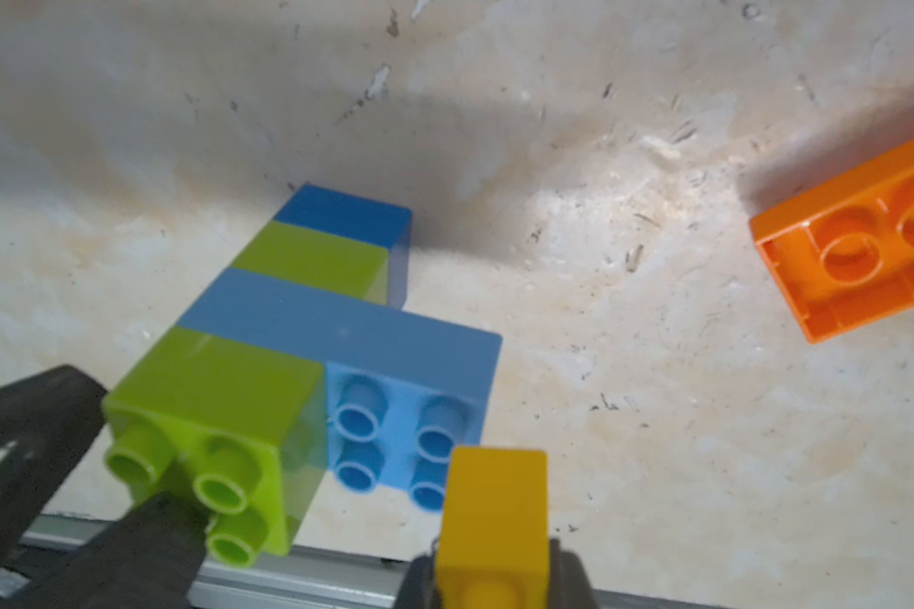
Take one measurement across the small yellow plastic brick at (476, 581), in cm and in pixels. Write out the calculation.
True size ≈ 1.4 cm
Endpoints: (437, 579), (548, 585)
Apparent size = sqrt((548 - 437)^2 + (585 - 579)^2) = 111 px
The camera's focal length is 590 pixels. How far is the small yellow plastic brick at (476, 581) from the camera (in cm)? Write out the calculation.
Depth = focal length * true size / apparent size = 590 * 1.4 / 111 = 7.4 cm
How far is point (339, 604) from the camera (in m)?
0.28
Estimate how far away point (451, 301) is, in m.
0.18
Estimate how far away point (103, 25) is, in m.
0.15
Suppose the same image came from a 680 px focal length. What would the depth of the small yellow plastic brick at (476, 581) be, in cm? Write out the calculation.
Depth = focal length * true size / apparent size = 680 * 1.4 / 111 = 8.6 cm
